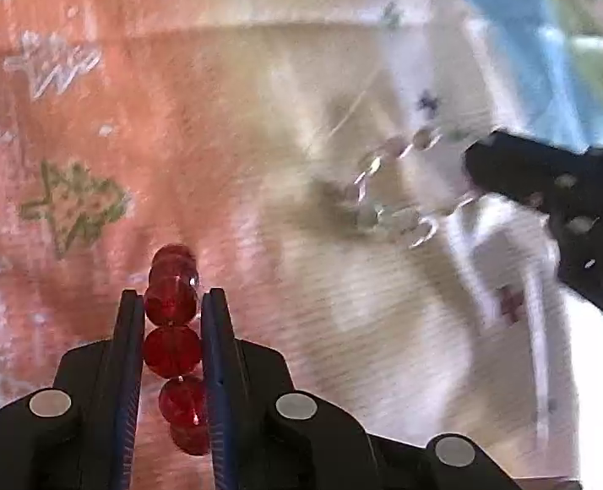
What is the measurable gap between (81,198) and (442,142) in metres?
0.183

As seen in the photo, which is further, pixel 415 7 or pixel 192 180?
pixel 415 7

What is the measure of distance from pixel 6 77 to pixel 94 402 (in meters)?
0.166

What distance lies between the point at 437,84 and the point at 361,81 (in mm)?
53

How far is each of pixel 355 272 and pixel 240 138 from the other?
0.077 metres

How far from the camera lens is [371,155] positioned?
0.804 feet

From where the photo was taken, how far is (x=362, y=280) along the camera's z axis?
22.6cm

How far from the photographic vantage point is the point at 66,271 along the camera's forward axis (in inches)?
6.83

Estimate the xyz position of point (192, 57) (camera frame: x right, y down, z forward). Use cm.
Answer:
(-4.8, -8.5, 22.2)

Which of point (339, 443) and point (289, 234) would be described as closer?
point (339, 443)

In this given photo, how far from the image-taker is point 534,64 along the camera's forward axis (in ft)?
1.074

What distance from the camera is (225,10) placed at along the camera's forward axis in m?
0.236

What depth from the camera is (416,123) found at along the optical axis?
0.263 metres

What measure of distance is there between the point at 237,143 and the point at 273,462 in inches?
6.49

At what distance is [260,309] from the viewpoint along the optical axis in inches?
7.96

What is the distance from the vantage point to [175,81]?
21.6 centimetres

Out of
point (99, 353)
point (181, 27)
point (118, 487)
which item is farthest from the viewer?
point (181, 27)

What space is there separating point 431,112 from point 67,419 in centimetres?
24.5

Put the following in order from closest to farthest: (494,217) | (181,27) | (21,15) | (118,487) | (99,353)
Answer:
1. (118,487)
2. (99,353)
3. (21,15)
4. (181,27)
5. (494,217)

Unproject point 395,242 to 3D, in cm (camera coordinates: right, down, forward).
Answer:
(4.4, 0.0, 23.8)

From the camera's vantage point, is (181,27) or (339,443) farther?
(181,27)

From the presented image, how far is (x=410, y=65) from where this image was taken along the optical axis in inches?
10.81

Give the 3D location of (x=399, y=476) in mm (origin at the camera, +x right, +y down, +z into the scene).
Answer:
(17, 37, 76)
